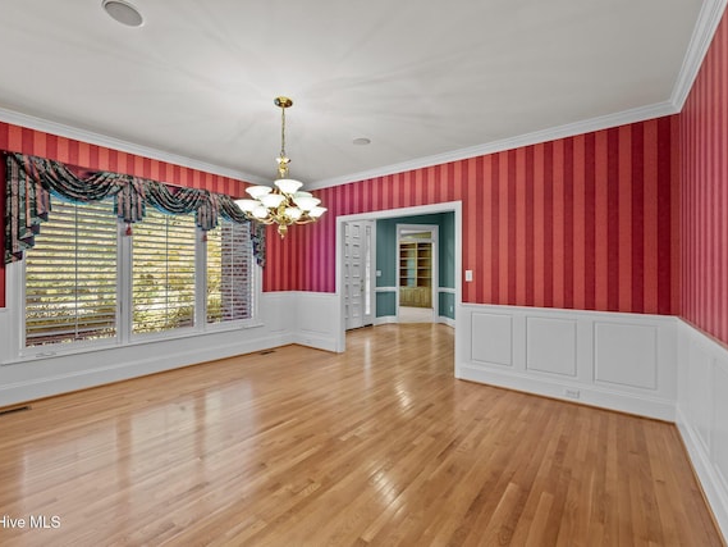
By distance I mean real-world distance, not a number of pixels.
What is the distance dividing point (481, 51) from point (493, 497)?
3.00m

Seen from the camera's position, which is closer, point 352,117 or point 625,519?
point 625,519

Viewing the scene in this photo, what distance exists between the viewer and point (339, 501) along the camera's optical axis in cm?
205

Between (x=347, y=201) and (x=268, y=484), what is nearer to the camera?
(x=268, y=484)

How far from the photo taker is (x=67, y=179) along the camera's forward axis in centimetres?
367

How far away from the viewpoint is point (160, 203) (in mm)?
4469

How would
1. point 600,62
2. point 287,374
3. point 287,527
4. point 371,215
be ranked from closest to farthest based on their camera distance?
point 287,527 < point 600,62 < point 287,374 < point 371,215

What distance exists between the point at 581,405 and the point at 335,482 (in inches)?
112

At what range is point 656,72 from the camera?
282cm

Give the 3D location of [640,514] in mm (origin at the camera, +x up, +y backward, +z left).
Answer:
(-1390, -2037, -1591)

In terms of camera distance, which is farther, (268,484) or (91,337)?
(91,337)

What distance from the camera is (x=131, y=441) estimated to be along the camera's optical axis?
2.71m

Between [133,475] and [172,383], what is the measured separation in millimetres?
2032

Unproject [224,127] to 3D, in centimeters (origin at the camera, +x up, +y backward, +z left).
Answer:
(164, -379, 157)

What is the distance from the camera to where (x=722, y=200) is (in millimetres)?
2125

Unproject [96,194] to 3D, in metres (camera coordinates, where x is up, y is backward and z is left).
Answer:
(0.92, -3.88, 3.12)

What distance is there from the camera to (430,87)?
3.01 meters

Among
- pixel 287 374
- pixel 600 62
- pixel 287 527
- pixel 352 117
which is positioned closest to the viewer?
pixel 287 527

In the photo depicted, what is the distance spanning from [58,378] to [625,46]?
6.01m

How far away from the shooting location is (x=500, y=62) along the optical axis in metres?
2.65

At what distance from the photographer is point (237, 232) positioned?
557 centimetres

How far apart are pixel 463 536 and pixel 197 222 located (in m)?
4.78

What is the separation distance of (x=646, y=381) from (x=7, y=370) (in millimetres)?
6337
